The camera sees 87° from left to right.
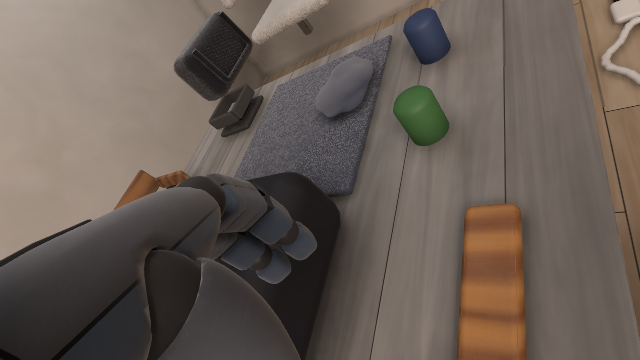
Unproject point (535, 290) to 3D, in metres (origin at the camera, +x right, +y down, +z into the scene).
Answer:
(0.177, 0.091, 0.277)

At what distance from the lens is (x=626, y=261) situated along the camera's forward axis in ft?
2.776

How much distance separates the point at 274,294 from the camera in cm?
32.6

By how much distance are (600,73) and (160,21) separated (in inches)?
103.14

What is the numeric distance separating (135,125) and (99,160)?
0.328 meters

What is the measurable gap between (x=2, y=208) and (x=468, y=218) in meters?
2.190

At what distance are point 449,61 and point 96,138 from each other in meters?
2.176

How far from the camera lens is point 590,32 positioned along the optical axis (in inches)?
50.87

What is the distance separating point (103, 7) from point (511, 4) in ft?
8.260

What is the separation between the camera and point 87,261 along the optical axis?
0.184 ft

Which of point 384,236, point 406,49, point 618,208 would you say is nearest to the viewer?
point 384,236

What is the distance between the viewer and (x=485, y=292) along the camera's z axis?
0.282 meters

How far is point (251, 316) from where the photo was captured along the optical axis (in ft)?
0.233

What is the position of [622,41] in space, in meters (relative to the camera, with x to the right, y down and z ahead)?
(1.053, -0.482, 1.171)

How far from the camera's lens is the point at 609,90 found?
111.9 centimetres

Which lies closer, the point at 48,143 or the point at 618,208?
the point at 618,208

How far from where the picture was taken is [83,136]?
1.985m

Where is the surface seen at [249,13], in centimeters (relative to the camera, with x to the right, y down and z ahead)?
(-55.8, -131.8, 266.3)

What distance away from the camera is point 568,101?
354mm

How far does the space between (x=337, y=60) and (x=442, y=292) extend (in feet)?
1.775

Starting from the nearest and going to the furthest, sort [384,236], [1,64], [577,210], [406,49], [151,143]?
[577,210], [384,236], [406,49], [1,64], [151,143]

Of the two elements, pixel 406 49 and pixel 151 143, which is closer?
pixel 406 49

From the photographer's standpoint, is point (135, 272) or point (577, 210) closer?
point (135, 272)
